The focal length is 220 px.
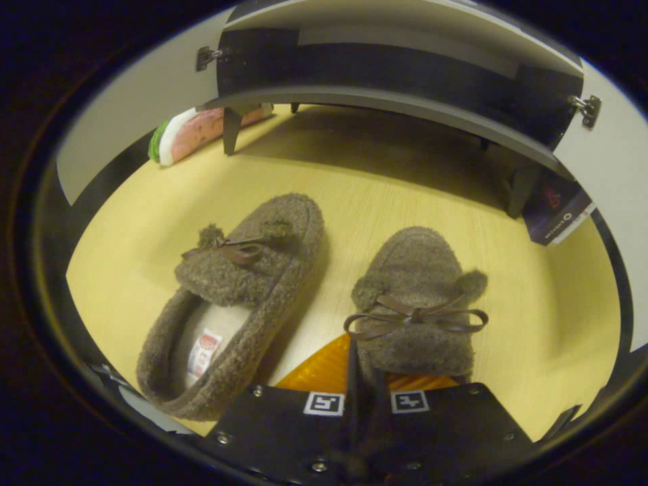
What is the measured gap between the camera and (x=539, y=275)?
6.52 inches

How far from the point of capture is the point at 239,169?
0.284 m

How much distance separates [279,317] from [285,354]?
0.048 m

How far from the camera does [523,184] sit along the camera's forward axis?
18.8 cm

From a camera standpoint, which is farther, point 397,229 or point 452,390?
point 397,229

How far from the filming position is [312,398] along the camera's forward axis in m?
0.063

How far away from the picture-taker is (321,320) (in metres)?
0.158

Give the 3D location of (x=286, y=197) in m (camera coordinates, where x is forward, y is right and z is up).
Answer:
(0.164, -0.030, 0.040)

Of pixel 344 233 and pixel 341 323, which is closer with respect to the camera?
pixel 341 323

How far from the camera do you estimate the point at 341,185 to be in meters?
0.255

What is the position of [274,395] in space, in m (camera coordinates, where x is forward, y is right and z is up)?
(0.065, -0.023, -0.067)

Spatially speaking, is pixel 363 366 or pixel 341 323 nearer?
pixel 363 366

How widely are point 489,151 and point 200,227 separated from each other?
58.0cm

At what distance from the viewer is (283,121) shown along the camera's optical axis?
398mm

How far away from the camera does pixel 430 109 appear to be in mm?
156

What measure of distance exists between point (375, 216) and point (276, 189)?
0.124 metres

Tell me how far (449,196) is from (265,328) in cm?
27.0

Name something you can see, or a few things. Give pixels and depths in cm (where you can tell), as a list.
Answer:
- watermelon-slice toy (200,131): 31.6 cm
- shoe cabinet (403,101): 16.6 cm
- dark box (555,209)
